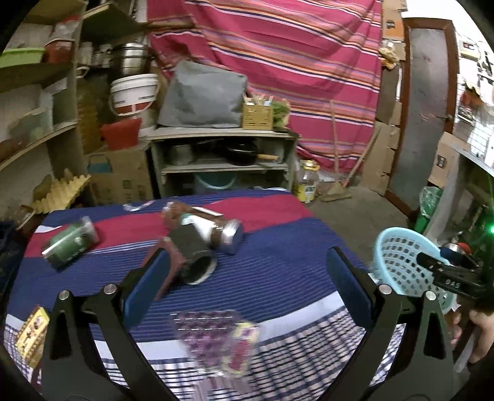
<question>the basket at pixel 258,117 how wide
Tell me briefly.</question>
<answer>Around 15.5 cm across.</answer>
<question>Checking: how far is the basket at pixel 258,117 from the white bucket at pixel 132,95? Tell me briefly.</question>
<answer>My estimate is 70.2 cm.</answer>
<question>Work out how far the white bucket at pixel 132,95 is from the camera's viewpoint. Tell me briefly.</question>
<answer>The camera is 79.5 cm from the white bucket at pixel 132,95.</answer>
